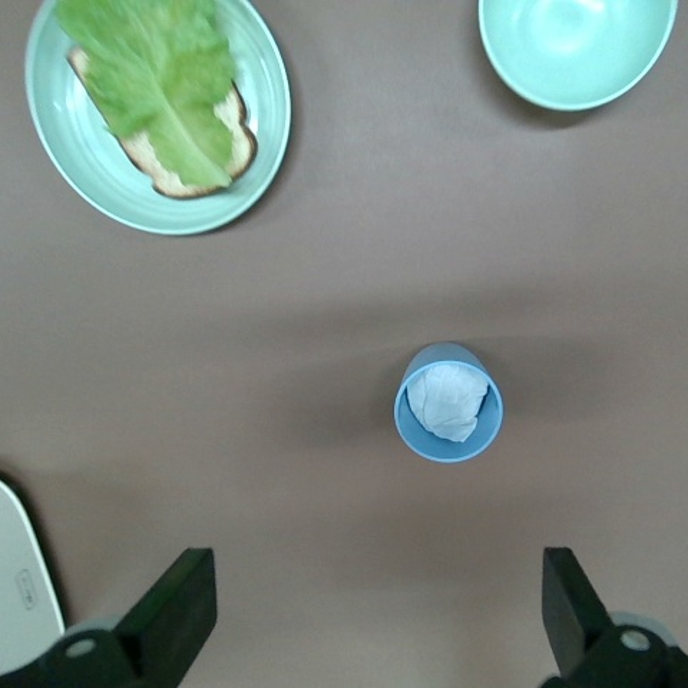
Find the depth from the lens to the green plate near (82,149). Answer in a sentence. By my estimate, the green plate near (82,149) is 17.3 in from the camera.
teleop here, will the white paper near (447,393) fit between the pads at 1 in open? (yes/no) No.
